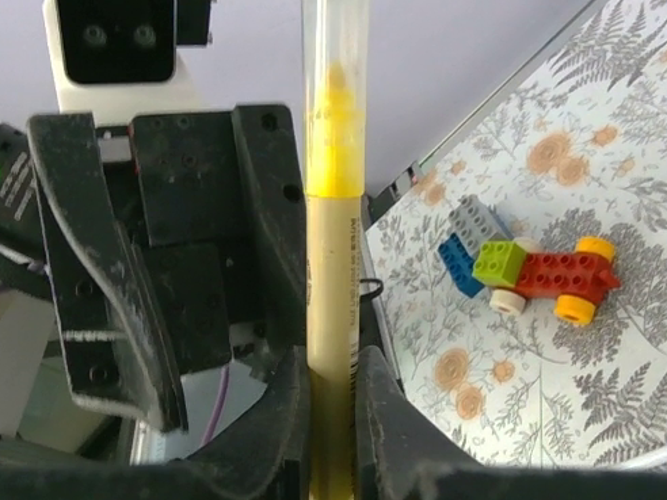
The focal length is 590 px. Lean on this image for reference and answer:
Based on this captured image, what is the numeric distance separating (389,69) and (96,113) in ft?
1.774

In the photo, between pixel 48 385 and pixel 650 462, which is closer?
pixel 650 462

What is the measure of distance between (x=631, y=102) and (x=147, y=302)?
18.67 inches

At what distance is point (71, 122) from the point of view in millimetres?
197

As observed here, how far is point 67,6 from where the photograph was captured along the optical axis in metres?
0.208

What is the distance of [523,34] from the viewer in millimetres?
707

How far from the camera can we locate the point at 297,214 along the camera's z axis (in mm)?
207

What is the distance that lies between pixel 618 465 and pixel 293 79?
1.771 ft

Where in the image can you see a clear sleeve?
[334, 33]

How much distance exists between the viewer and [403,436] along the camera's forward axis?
0.084 m

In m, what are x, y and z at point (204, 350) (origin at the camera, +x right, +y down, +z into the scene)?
(-0.048, 0.038, 0.218)

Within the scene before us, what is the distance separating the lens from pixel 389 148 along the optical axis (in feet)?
2.582

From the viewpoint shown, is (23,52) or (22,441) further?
(22,441)

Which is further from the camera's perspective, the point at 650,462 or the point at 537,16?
the point at 537,16

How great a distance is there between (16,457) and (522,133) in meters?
2.184

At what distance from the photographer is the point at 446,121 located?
0.768 meters

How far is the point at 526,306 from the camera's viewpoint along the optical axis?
48.1 cm

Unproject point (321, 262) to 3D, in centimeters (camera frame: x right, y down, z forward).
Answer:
(-0.2, 0.3, 11.9)
